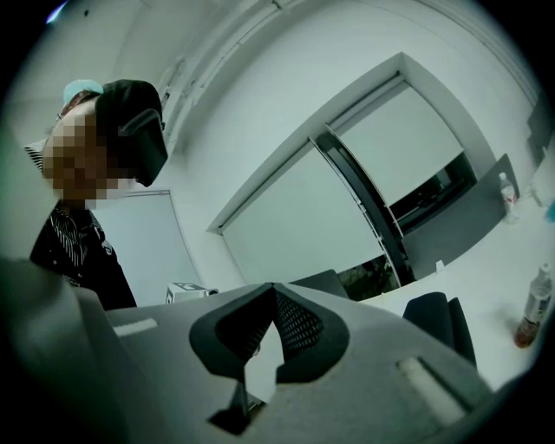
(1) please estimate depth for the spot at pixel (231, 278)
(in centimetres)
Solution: 115.8cm
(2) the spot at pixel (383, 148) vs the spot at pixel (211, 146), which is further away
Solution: the spot at pixel (211, 146)
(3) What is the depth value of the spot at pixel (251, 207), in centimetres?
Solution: 103.7cm
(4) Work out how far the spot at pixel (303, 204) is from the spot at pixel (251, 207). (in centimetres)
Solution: 43.3cm
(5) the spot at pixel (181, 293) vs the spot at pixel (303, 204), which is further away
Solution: the spot at pixel (303, 204)
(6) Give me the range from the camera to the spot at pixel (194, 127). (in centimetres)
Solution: 117.3cm
